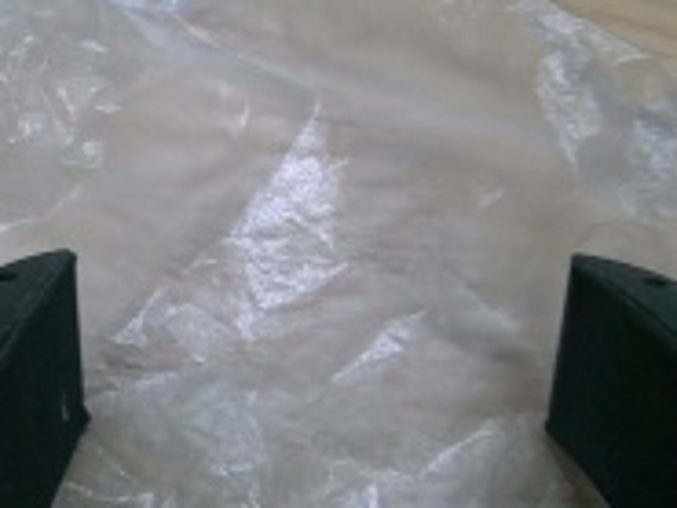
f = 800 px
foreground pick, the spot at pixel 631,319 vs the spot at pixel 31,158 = the spot at pixel 631,319
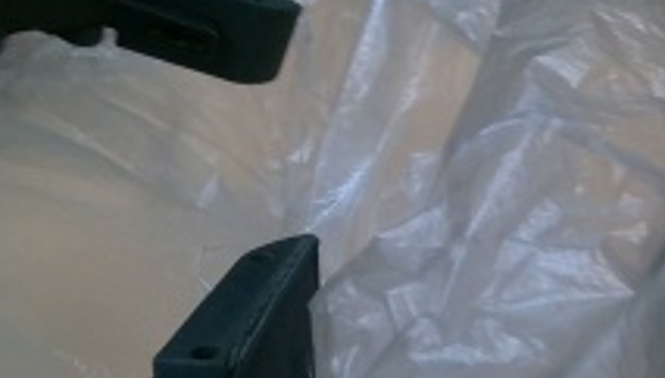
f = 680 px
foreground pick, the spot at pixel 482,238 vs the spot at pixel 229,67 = the spot at pixel 482,238
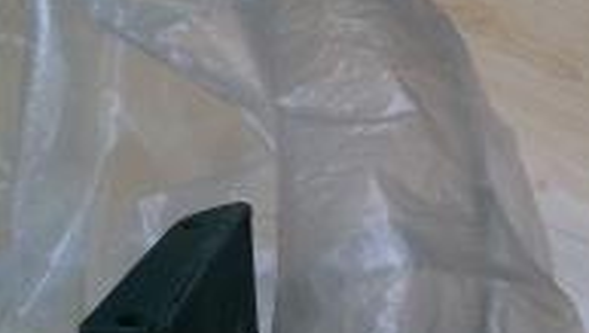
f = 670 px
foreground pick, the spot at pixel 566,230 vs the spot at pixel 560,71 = the spot at pixel 566,230
